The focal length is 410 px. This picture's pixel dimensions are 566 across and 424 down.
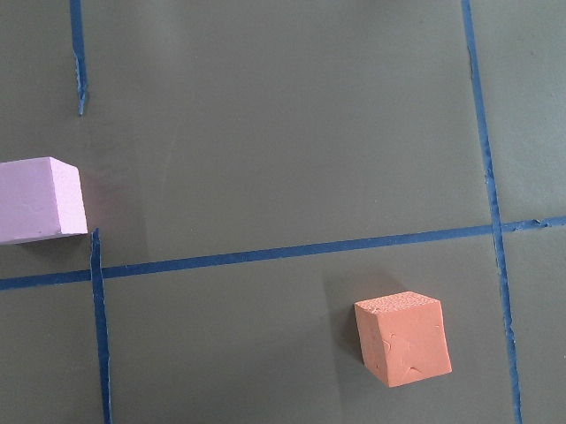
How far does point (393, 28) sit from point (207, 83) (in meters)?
0.202

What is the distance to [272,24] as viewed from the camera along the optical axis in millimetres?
405

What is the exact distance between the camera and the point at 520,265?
1.436ft

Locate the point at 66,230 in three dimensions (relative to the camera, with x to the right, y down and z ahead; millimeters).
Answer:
(-170, 13, 323)

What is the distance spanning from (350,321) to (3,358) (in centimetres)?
31.6

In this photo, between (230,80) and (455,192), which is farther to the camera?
(455,192)

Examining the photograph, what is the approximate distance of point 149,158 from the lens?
383mm

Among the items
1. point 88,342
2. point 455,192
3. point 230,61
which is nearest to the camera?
point 88,342

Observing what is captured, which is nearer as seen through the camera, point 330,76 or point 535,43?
point 330,76

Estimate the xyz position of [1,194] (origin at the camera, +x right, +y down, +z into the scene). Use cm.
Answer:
(-21.1, -1.4, 30.6)

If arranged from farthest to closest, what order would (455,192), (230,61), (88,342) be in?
(455,192)
(230,61)
(88,342)

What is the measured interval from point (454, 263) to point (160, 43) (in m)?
0.365

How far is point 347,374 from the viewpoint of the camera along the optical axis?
40.4 centimetres

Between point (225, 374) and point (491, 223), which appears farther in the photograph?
point (491, 223)

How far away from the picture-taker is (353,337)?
406 millimetres

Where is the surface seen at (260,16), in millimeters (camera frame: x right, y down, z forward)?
(-22, -195, 404)

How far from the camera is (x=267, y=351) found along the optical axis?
0.392m

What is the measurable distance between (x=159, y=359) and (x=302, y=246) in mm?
168

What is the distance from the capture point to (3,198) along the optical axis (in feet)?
1.004

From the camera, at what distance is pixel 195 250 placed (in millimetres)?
386

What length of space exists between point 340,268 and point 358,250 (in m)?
0.025

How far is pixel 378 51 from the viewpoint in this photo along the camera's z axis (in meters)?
0.422

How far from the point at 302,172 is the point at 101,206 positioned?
191mm
